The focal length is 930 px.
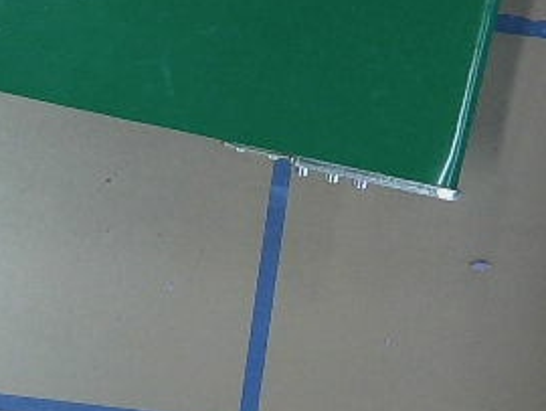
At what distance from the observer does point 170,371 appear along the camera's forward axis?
1.722ft

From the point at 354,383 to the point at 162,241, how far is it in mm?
131

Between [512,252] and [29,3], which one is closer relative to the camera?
[29,3]

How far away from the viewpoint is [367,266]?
52.0 cm

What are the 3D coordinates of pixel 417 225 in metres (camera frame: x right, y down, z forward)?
(0.078, 0.010, 0.518)

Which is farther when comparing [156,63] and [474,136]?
[474,136]

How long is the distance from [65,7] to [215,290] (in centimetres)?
18.1

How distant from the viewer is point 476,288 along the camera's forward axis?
52.6cm

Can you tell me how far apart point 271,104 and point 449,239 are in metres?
0.147

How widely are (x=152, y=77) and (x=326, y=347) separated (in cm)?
18.9

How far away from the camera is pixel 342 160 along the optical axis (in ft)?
1.428

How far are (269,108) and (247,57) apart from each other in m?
0.026

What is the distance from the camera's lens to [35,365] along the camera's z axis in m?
0.520

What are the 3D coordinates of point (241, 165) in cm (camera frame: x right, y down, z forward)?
(-1.7, -2.2, 50.6)

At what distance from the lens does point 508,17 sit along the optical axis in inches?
19.69

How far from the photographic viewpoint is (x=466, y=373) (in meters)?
0.534

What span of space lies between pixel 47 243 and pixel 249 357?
127 mm

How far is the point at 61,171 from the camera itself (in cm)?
50.1

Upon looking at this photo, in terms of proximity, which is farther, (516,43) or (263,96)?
(516,43)

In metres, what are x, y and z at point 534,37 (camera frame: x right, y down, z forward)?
(0.140, -0.090, 0.503)

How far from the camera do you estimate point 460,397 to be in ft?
1.760
